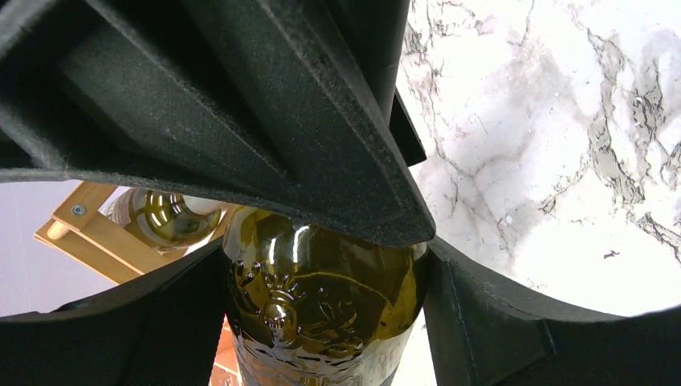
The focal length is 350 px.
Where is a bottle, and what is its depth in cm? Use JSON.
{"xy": [327, 289], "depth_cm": 9.8}
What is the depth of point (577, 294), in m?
0.236
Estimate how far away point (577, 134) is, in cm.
22.8
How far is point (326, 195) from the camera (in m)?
0.077
